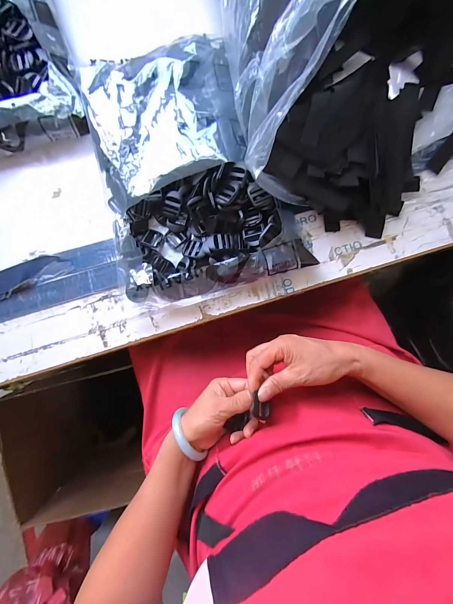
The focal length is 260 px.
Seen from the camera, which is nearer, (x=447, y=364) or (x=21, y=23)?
(x=21, y=23)

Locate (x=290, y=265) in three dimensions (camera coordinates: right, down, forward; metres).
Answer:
(0.090, -0.051, 0.362)

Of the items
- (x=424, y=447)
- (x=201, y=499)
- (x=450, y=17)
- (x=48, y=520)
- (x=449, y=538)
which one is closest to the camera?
(x=449, y=538)

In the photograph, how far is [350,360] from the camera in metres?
0.30

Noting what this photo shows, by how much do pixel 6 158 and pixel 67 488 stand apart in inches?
35.72

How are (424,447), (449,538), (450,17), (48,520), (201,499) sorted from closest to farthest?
(449,538) → (424,447) → (201,499) → (450,17) → (48,520)

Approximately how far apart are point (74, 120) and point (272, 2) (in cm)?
30.1

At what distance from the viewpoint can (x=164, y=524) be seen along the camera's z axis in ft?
1.06

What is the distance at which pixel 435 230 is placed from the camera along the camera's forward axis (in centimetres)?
39.3

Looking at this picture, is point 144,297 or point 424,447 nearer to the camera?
point 424,447

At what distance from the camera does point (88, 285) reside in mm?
397

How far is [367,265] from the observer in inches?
15.33

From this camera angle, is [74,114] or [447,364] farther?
[447,364]

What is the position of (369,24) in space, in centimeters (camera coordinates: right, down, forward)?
(22.2, -43.0, 40.2)

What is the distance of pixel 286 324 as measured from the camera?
1.555 feet

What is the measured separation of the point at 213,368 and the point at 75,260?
0.935ft

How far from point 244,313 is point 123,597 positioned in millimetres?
394

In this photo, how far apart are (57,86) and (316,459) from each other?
1.970 ft

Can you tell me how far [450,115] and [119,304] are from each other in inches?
22.92

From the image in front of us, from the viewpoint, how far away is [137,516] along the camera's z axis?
32.1 centimetres

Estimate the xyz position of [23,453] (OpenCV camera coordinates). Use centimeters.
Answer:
(-56.6, 42.2, 72.2)

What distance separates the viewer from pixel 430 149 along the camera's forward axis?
0.40m

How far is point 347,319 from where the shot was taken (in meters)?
0.44
